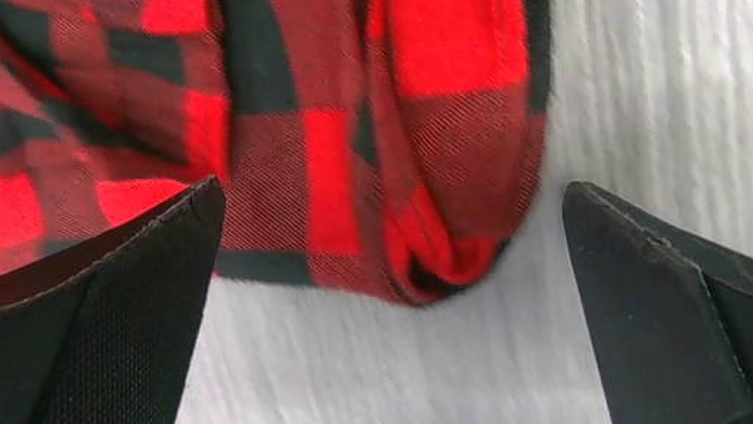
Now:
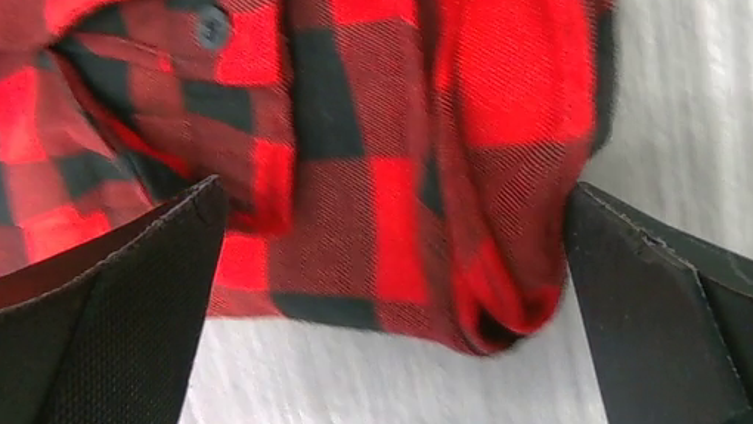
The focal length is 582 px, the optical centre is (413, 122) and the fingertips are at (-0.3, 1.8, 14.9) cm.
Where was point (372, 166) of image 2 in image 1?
[305, 118]
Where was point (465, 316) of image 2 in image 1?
[398, 266]
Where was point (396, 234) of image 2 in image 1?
[329, 186]
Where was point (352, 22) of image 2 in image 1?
out of view
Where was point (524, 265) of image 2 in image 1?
[458, 213]
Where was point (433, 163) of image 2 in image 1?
[367, 113]
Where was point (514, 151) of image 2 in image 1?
[449, 100]
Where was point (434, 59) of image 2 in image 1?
[367, 8]
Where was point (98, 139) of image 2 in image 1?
[19, 96]
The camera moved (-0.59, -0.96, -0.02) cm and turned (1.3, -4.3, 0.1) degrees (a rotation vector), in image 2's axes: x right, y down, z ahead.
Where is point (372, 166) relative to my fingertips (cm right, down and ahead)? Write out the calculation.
Match in image 1: (305, 118)
Lens distortion: small
Without the rotation = (305, 118) rotated by (-1.3, 4.3, -0.1) degrees = (350, 131)
Disparity in y = 131 - 166 = -35 px
Pixels from centre = 131 - 122 = 9 px
Depth = (focal length × move down - pixels from centre × move ahead) / disparity = (582 × (-0.96) - 9 × (-0.02)) / (-35) = (-558.72 - (-0.18)) / (-35) = -558.54 / (-35) = 16.0 cm
Right of the camera = (x - centre x) × depth / focal length = (372 - 413) × 16.0 / 582 = -1.1 cm
Down from the camera = (y - centre y) × depth / focal length = (166 - 122) × 16.0 / 582 = 1.2 cm
From the fingertips = (right, down, depth) - fingertips = (-1.1, 1.2, 16.0) - (-0.3, 1.8, 14.9) = (-0.8, -0.6, 1.1) cm
Between the fingers? maybe
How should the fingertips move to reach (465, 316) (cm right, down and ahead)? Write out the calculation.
Match in image 1: (398, 266)
Lens distortion: small
Without the rotation = (398, 266) rotated by (-1.3, 4.3, -0.1) degrees = (442, 280)
Disparity in y = 280 - 316 = -36 px
Pixels from centre = 280 - 122 = 158 px
Depth = (focal length × move down - pixels from centre × move ahead) / disparity = (582 × (-0.96) - 158 × (-0.02)) / (-36) = (-558.72 - (-3.16)) / (-36) = -555.56 / (-36) = 15.4 cm
Right of the camera = (x - centre x) × depth / focal length = (465 - 413) × 15.4 / 582 = 1.4 cm
Down from the camera = (y - centre y) × depth / focal length = (316 - 122) × 15.4 / 582 = 5.1 cm
From the fingertips = (right, down, depth) - fingertips = (1.4, 5.1, 15.4) - (-0.3, 1.8, 14.9) = (1.7, 3.3, 0.5) cm
Between the fingers? no
